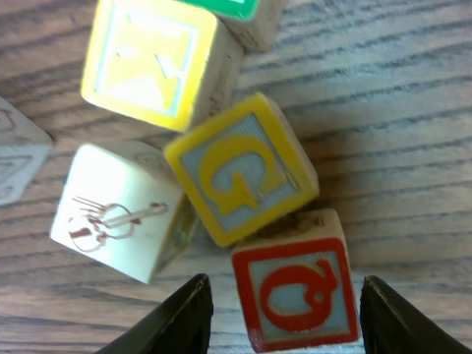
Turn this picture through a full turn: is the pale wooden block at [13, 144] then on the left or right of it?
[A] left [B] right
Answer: A
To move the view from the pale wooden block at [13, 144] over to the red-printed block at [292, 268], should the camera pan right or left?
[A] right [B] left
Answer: A
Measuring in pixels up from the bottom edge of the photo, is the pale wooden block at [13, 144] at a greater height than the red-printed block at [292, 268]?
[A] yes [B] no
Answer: A
